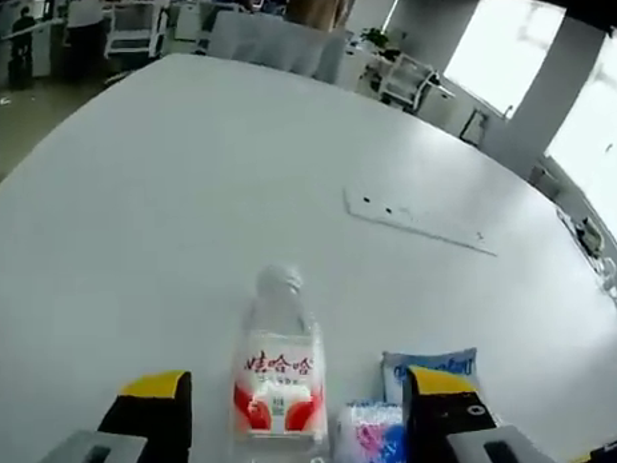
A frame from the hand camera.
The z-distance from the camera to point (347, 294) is 24.6 centimeters.
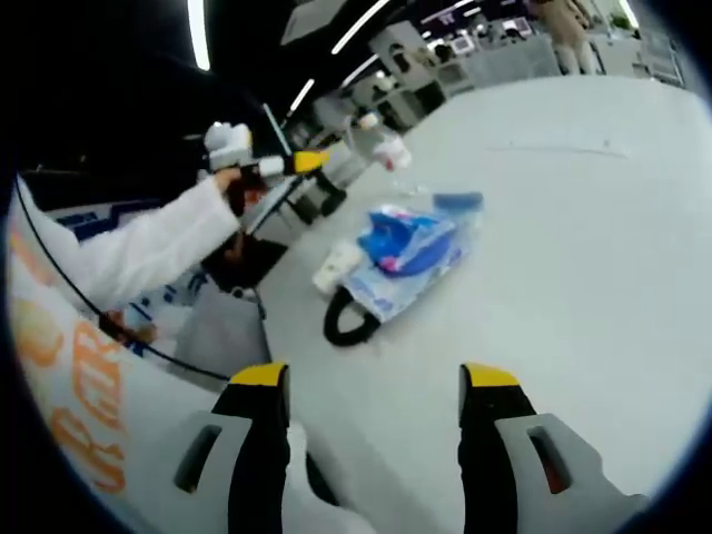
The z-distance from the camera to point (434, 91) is 251.3 centimeters.
